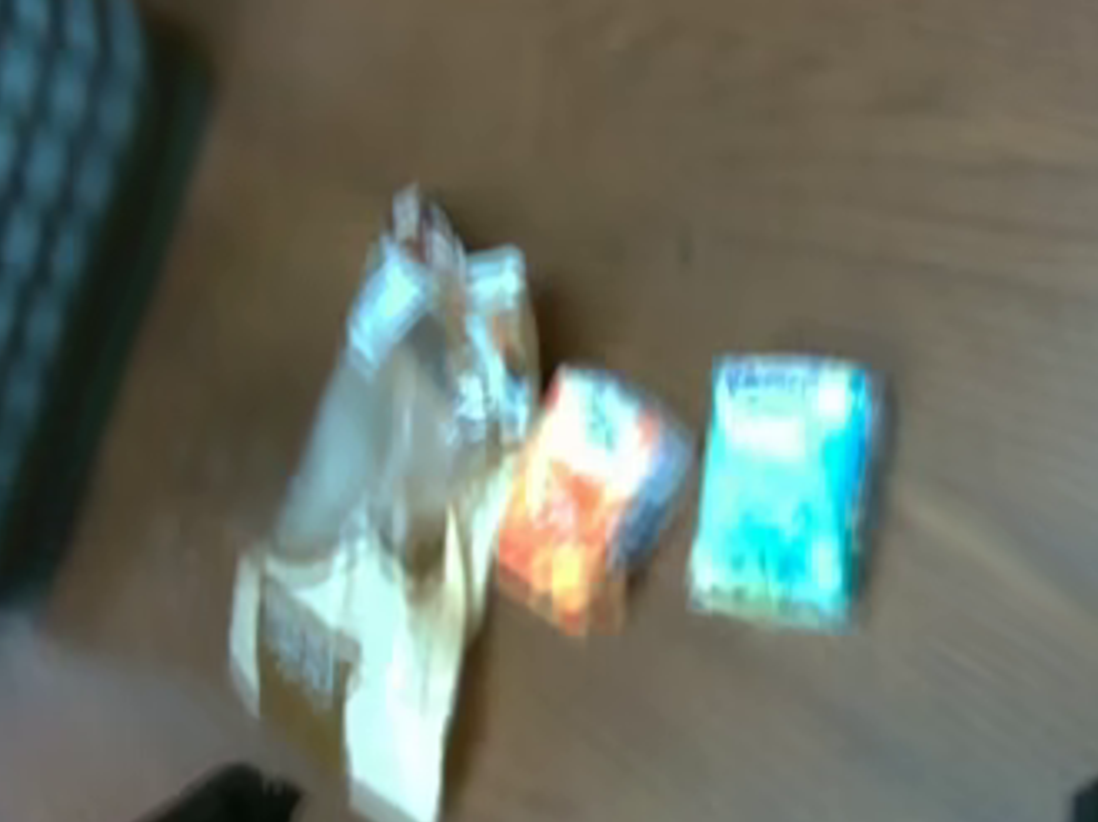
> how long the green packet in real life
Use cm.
9.2 centimeters
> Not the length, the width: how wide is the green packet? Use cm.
5.3 centimeters
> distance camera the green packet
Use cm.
33.6 centimeters
